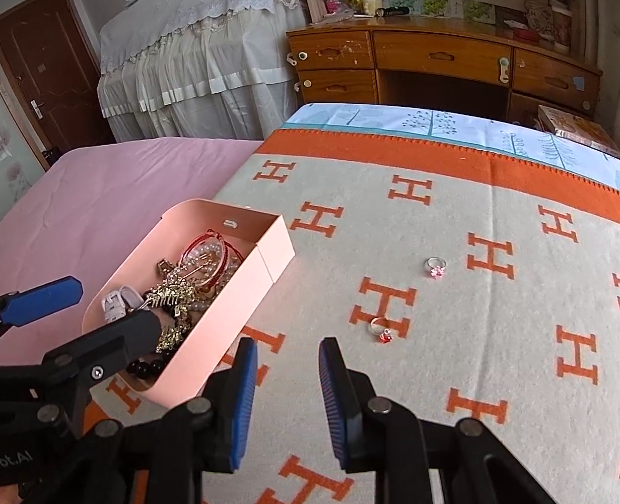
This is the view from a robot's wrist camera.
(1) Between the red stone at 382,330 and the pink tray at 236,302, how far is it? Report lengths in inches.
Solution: Roughly 4.4 in.
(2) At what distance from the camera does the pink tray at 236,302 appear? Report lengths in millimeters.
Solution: Roughly 226 mm.
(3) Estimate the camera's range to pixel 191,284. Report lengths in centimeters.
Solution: Roughly 25.1 cm.
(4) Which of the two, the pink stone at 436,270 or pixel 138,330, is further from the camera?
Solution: The pink stone at 436,270.
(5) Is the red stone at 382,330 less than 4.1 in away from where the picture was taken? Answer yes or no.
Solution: No.
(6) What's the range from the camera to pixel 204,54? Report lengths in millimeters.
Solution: Roughly 1108 mm.
